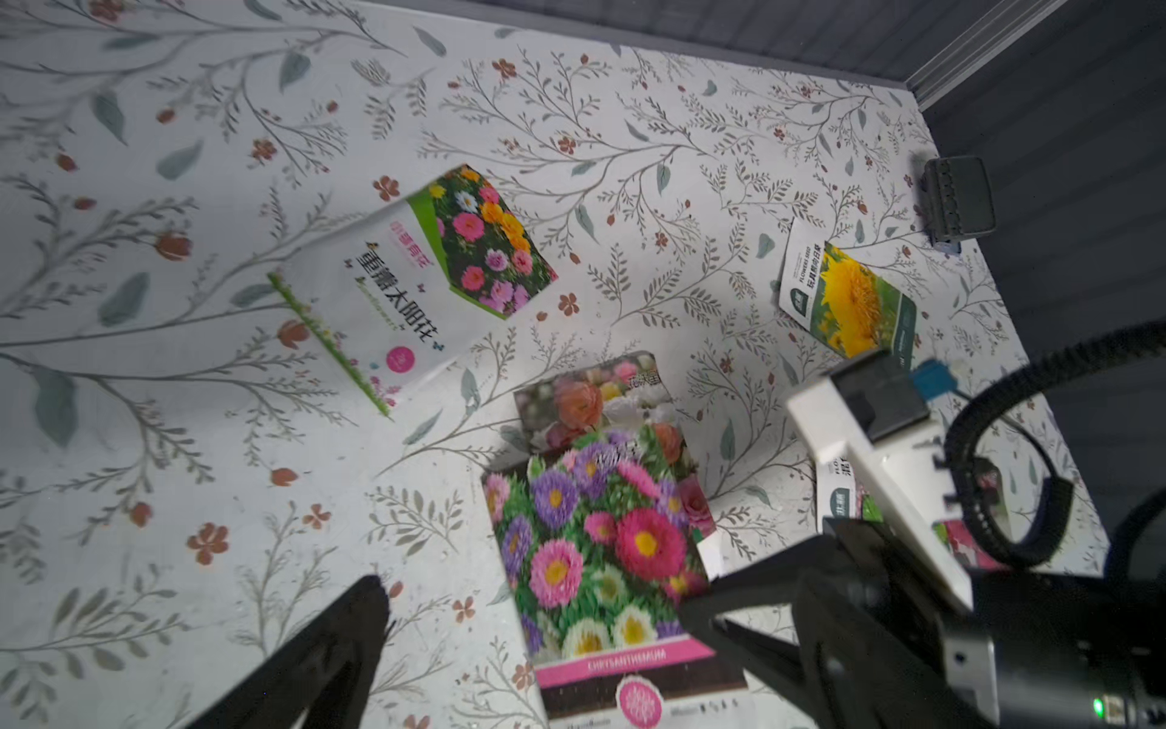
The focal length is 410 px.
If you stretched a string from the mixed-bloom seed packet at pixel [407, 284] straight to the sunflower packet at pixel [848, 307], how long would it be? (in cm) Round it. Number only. 41
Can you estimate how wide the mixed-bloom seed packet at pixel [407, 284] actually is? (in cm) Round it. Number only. 10
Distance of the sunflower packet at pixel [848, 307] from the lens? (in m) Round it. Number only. 0.41
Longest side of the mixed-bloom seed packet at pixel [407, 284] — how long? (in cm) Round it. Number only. 15
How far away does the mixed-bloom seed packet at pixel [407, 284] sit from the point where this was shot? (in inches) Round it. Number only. 10
